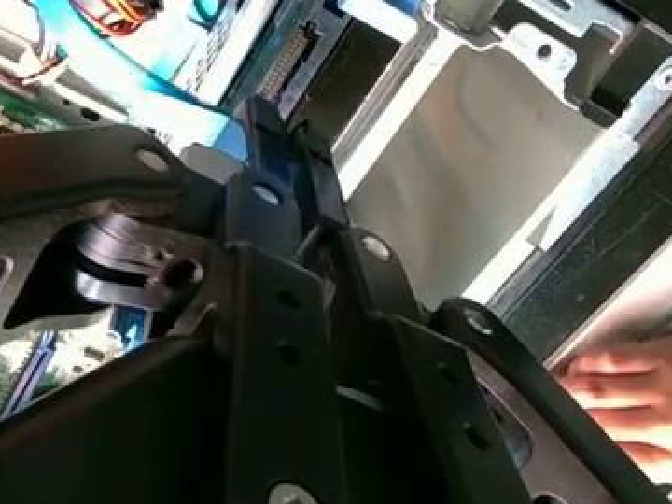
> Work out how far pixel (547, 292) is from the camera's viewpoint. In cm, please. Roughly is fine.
18 centimeters
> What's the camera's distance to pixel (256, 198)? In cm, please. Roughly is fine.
12 centimeters
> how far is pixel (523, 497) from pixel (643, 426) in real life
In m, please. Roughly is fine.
0.36 meters
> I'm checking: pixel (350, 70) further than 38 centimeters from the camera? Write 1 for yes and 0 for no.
0
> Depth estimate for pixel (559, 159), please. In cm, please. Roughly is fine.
19 centimeters
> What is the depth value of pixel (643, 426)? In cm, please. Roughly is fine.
41 centimeters
